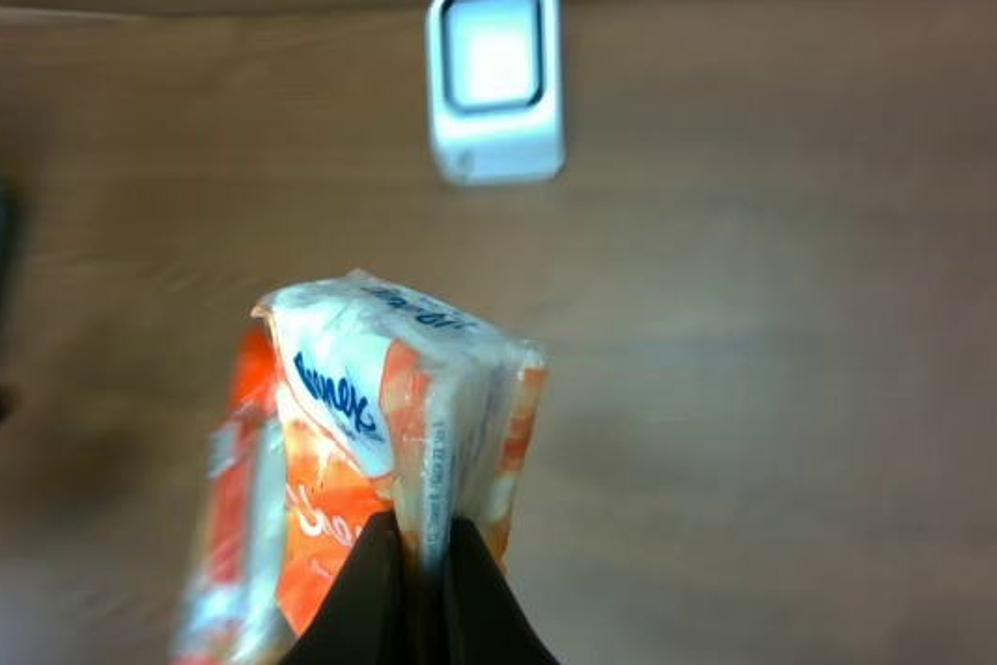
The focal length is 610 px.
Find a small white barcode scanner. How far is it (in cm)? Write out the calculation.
Location: (495, 88)
Endpoints: (430, 90), (561, 85)
Size in the image = sqrt((561 - 430)^2 + (90 - 85)^2) = 131 px
Physical size: about 8.8 cm
Distance from the camera = focal length * physical size / size in the image = 610 * 8.8 / 131 = 41.0 cm
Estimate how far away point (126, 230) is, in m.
0.56
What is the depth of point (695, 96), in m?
0.45
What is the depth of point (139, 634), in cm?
47.1
